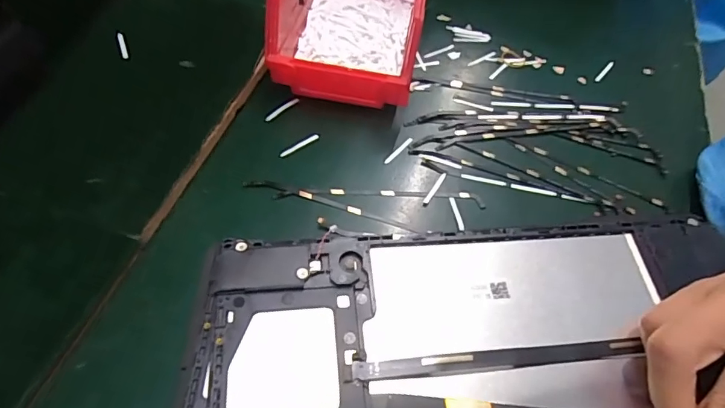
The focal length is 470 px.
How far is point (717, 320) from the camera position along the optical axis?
0.17m

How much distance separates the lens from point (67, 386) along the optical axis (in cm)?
23.5

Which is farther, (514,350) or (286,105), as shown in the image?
(286,105)

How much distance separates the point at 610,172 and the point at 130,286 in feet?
1.08

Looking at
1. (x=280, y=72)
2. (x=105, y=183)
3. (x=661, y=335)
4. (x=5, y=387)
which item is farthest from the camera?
(x=280, y=72)

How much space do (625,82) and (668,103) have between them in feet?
0.12

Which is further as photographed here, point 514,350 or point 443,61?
point 443,61

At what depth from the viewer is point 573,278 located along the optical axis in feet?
0.70

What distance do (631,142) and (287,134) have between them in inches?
10.33

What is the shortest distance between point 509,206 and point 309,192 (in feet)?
0.45

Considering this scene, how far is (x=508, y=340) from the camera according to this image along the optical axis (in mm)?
191

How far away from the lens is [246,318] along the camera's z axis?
19.1cm

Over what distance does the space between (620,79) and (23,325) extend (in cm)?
46.0

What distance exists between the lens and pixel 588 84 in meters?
0.40

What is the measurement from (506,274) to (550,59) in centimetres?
27.3

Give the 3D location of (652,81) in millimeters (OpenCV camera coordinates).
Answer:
(251, -106, 403)

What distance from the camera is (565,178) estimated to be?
0.33 m

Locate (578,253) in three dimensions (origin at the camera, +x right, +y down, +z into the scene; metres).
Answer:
(0.104, 0.024, 0.222)

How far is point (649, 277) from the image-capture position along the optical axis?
212mm

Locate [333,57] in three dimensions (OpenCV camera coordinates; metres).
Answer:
(-0.022, -0.113, 0.368)

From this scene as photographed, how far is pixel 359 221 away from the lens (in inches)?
11.98

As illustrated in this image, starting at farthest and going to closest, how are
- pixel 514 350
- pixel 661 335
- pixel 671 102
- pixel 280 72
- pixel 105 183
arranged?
1. pixel 671 102
2. pixel 280 72
3. pixel 105 183
4. pixel 514 350
5. pixel 661 335

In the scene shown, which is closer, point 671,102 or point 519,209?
point 519,209
